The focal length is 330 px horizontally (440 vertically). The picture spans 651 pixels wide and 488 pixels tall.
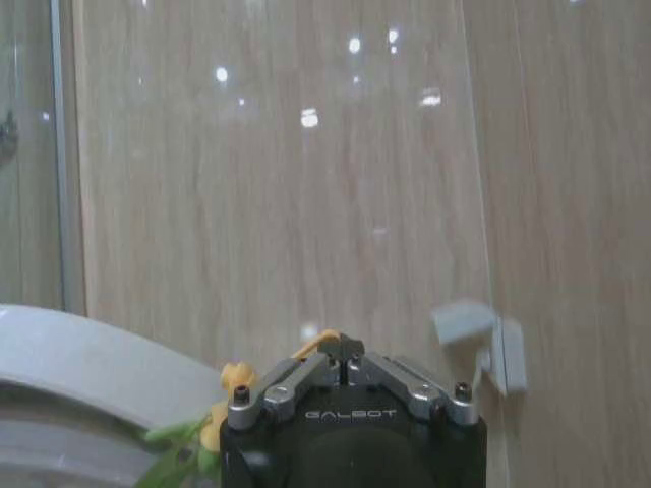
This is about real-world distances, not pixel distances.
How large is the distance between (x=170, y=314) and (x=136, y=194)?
24.9cm

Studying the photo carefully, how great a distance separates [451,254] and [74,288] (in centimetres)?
94.9

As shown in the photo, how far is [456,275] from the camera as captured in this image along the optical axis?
754mm

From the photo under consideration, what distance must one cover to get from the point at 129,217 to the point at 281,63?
487mm

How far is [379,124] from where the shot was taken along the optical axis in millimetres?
781

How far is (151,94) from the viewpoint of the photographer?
2.750ft

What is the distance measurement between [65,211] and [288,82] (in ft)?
2.08

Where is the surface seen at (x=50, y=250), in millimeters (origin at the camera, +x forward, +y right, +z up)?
(826, -718, -6)

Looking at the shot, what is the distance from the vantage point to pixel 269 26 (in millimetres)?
812

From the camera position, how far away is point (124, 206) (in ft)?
2.74

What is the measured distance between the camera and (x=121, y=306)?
82.7cm

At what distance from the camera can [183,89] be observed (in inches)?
32.72

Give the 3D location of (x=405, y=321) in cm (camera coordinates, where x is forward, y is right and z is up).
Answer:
(76.5, 17.8, -12.9)

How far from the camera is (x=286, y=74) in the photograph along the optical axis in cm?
80.4
